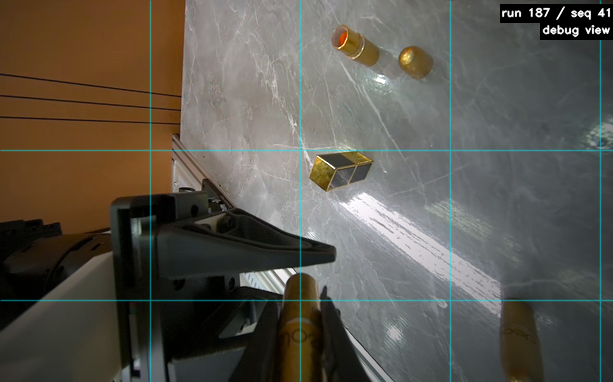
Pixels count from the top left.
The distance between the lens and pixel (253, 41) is 13 in.
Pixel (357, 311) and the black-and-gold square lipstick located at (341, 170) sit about 7 in from each other.
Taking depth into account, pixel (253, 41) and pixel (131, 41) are 13 in apart.
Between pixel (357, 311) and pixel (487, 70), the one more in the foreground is pixel (487, 70).
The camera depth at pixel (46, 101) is 17 in.
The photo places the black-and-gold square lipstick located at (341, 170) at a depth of 7 in.
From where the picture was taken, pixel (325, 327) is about 3 in away.
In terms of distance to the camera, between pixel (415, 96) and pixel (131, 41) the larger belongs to pixel (131, 41).
